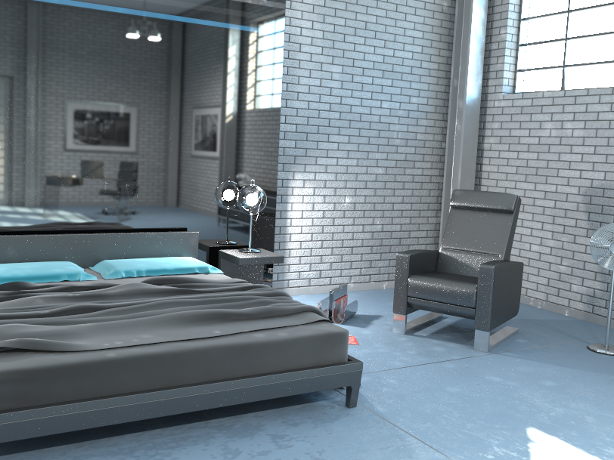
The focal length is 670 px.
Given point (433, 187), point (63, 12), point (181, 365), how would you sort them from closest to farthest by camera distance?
point (181, 365)
point (63, 12)
point (433, 187)

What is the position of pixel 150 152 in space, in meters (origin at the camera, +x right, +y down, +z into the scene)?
(-1.24, -0.61, 5.24)

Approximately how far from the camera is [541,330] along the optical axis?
217 inches

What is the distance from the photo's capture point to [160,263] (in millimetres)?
4859

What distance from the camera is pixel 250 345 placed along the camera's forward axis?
10.8ft

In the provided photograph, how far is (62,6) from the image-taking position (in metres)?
4.75

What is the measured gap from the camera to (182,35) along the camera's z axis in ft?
17.2

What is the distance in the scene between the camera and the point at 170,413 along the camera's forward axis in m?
3.05

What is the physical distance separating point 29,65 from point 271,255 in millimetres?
2301

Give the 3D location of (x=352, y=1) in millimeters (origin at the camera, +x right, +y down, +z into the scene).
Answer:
(426, -2128, 6210)

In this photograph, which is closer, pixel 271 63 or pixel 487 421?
pixel 487 421

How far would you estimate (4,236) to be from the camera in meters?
4.62

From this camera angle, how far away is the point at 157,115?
5.23m

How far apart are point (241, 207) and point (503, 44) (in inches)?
126

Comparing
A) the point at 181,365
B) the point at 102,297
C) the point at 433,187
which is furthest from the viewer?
the point at 433,187

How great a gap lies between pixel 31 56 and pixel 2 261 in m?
1.47

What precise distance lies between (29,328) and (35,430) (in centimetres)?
55

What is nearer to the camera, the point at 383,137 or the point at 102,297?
the point at 102,297

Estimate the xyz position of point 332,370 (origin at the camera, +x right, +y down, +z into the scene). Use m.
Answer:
(0.13, 0.72, 3.48)

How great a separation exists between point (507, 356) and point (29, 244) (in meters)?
3.46

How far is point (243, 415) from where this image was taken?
11.3ft

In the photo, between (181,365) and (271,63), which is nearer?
(181,365)

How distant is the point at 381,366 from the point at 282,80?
2.81m
